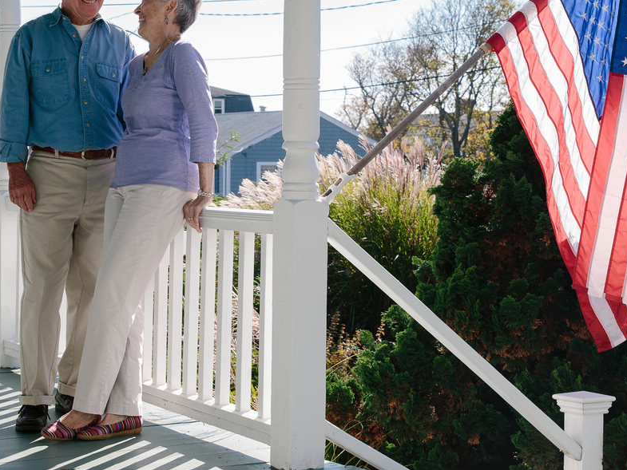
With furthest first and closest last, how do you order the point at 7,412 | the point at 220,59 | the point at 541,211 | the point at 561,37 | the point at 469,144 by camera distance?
1. the point at 220,59
2. the point at 469,144
3. the point at 541,211
4. the point at 7,412
5. the point at 561,37

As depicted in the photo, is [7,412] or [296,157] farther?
[7,412]

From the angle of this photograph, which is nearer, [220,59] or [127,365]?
[127,365]

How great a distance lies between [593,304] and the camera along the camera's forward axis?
3.29 metres

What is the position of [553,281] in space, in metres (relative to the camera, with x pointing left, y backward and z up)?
(-1.14, -5.26, -0.22)

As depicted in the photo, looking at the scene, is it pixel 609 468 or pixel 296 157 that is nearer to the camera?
pixel 296 157

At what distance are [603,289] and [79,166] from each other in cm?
180

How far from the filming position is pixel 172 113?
349 centimetres

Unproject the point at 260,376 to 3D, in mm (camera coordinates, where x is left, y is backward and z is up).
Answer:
(179, -3671, -472)

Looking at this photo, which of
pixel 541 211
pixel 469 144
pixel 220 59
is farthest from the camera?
pixel 220 59

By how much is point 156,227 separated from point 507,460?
2.55 m

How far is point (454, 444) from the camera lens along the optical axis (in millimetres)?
5366

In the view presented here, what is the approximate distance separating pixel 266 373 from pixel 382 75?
30084mm

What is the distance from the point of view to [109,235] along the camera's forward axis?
356 cm

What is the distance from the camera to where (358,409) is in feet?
18.8

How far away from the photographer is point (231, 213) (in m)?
3.70

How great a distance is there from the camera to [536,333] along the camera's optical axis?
17.0ft

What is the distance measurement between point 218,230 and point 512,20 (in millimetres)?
1237

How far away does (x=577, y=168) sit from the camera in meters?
3.30

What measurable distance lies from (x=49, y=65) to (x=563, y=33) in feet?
5.71

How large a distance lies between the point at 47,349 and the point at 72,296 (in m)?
0.21

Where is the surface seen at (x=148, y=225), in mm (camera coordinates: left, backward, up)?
(539, -3505, 31)

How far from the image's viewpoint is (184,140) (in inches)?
139
